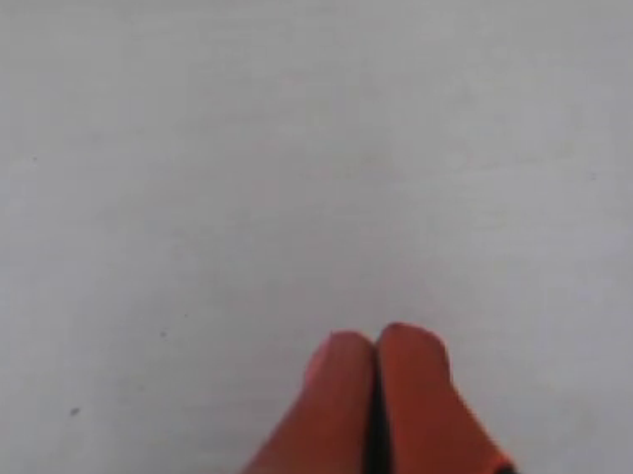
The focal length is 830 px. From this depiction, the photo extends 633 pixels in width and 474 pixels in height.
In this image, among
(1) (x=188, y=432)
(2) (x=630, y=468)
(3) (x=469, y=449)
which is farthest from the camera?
(1) (x=188, y=432)

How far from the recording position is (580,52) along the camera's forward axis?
21.6cm

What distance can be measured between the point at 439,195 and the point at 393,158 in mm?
16

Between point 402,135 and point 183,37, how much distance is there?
0.069 metres

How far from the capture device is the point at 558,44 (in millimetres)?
217

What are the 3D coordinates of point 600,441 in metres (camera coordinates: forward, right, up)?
(0.209, 0.071, -0.051)

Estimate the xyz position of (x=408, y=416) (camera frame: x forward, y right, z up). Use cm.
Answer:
(9.2, 1.0, -2.0)

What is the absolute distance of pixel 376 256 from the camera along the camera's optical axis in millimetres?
222

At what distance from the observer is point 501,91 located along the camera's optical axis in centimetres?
21.9

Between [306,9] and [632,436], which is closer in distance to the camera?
[632,436]

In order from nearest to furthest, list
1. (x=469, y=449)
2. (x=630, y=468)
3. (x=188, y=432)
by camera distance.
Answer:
1. (x=469, y=449)
2. (x=630, y=468)
3. (x=188, y=432)

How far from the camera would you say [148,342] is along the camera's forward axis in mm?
233

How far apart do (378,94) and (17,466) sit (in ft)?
0.457

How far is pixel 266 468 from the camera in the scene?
0.083m

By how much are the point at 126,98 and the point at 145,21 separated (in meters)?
0.023

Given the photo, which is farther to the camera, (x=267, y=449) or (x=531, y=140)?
(x=531, y=140)

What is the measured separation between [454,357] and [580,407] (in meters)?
0.034

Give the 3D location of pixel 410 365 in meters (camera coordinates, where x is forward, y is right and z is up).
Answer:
(0.104, 0.012, -0.016)

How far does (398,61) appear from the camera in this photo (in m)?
0.225

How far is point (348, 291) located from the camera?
0.223m

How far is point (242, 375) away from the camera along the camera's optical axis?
0.227 m

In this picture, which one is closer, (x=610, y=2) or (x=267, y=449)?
(x=267, y=449)

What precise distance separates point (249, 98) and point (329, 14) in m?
0.033
